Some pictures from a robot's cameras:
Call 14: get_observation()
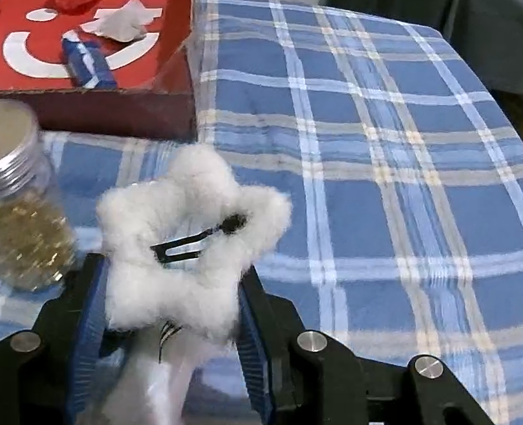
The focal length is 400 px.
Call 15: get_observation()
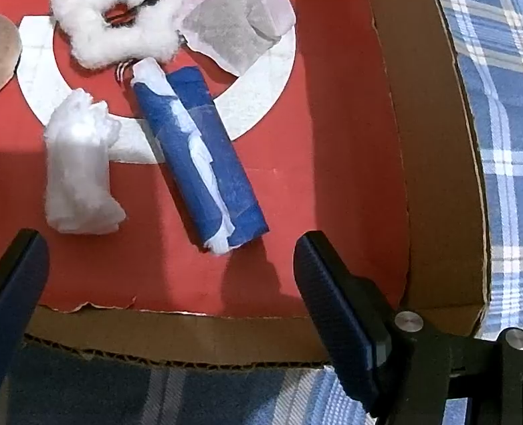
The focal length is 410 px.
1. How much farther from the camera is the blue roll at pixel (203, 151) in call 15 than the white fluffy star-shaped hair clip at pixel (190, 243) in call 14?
25 mm
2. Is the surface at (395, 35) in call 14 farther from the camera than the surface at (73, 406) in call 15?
yes
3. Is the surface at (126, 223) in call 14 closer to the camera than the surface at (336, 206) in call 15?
yes
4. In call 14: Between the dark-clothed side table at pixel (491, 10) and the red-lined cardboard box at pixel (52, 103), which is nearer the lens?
the red-lined cardboard box
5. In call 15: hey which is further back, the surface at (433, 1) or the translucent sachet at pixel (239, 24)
the translucent sachet at pixel (239, 24)
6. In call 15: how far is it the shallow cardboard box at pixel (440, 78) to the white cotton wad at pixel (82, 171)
121 mm
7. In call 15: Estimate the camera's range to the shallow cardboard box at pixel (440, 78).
111 mm
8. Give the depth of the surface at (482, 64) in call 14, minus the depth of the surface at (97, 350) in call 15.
544 mm
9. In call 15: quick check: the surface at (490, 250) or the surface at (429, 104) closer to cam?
the surface at (490, 250)
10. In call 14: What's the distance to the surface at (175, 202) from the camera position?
121 mm
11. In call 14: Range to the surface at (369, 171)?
240 mm
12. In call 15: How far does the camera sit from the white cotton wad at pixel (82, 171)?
133 mm
